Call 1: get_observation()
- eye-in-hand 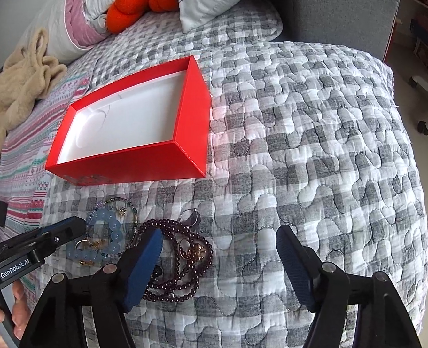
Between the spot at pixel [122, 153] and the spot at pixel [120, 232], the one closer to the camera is the spot at pixel [122, 153].
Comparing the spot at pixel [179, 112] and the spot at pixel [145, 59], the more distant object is the spot at pixel [145, 59].
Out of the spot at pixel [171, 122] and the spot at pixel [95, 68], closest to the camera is the spot at pixel [171, 122].
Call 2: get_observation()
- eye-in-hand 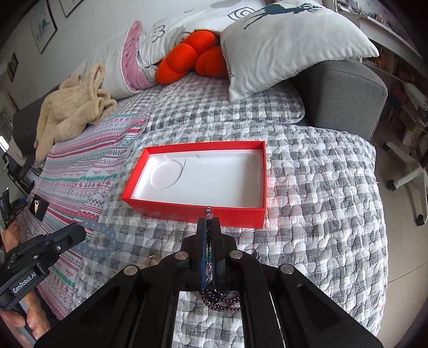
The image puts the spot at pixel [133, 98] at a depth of 725 millimetres.
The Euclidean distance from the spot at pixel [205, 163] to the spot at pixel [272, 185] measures 100 millimetres.
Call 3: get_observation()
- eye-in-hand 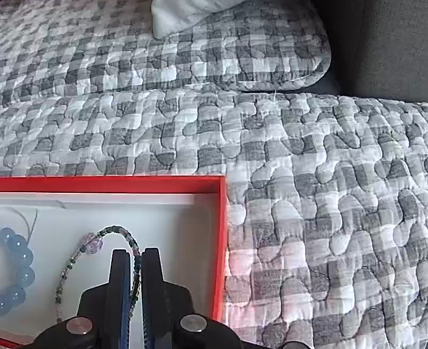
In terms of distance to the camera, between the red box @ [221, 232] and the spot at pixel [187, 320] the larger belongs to the red box @ [221, 232].
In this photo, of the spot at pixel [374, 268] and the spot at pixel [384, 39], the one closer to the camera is the spot at pixel [374, 268].
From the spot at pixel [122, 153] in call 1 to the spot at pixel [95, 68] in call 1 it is 440 millimetres.
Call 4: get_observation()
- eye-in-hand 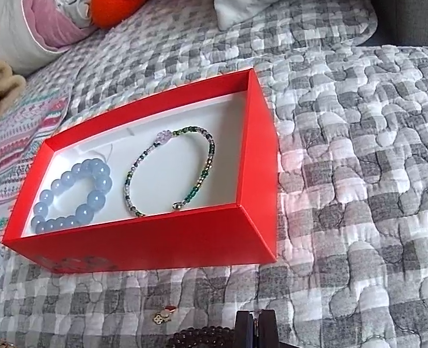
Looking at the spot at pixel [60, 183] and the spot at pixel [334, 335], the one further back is the spot at pixel [60, 183].
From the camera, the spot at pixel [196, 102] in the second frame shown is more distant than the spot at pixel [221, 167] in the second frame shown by 234 millimetres.
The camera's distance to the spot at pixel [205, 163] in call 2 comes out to 224 millimetres.
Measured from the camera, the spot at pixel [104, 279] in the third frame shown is 152 millimetres away.
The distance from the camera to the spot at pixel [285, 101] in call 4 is 235 millimetres.
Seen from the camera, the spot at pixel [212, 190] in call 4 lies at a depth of 156 millimetres.
